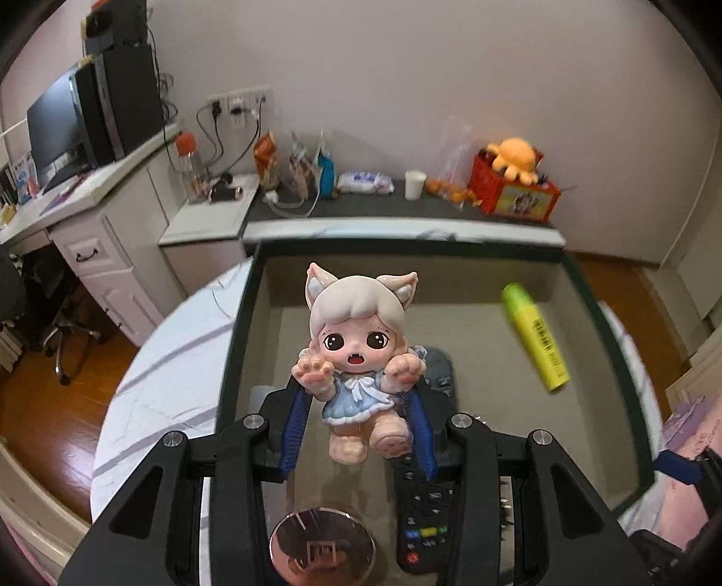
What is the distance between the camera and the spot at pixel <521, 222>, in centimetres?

~90cm

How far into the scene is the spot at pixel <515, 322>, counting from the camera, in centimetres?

~21cm

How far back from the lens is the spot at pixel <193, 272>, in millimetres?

~828mm

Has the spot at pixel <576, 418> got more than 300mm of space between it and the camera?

No

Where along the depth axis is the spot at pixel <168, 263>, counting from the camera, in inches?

~31in

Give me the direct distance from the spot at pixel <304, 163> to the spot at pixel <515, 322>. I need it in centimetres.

~82cm

